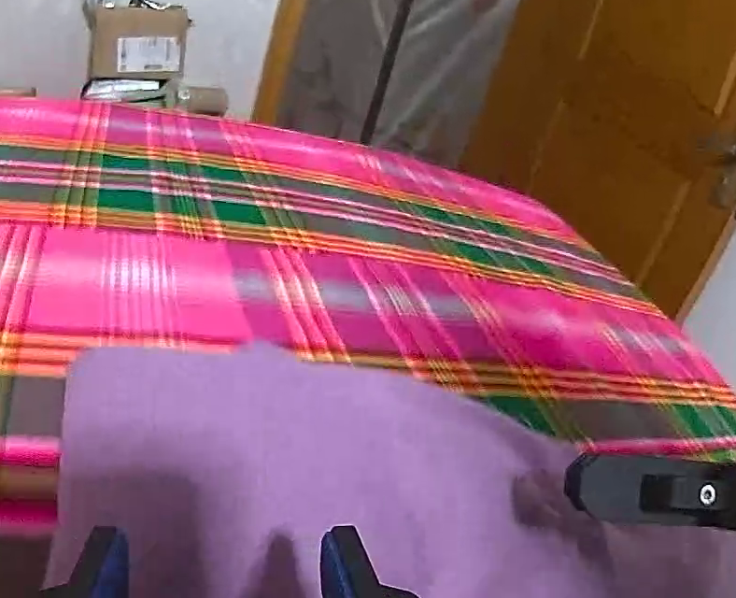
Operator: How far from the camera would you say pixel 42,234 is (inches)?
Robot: Roughly 11 in.
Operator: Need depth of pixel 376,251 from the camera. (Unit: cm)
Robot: Roughly 41 cm.
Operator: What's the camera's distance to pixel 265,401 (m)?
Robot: Roughly 0.18 m.
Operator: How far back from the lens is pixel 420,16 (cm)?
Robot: Roughly 166 cm.
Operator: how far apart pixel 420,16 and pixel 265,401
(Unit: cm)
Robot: Roughly 176 cm.
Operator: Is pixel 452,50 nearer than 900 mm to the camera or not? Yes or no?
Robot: No.
